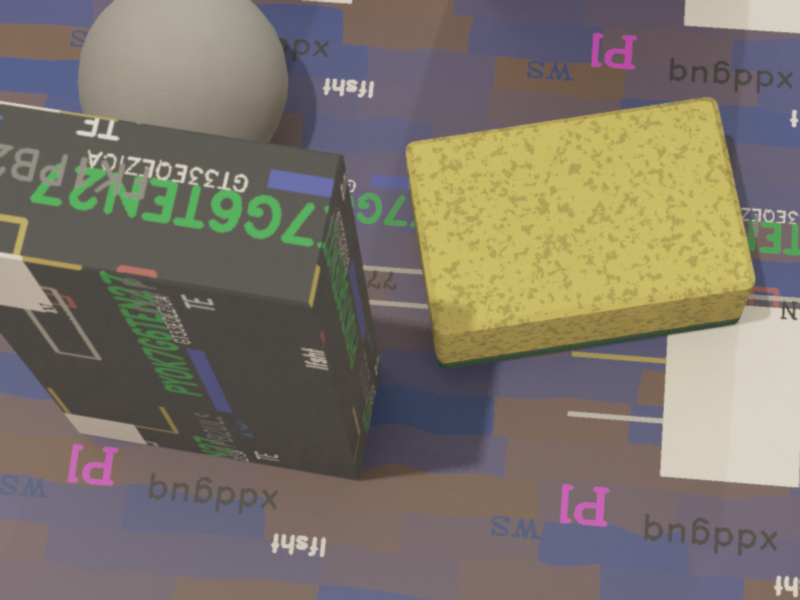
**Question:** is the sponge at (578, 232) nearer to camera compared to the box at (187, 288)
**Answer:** no

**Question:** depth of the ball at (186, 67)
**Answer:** roughly 595 millimeters

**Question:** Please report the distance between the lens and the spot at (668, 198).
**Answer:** roughly 602 millimeters

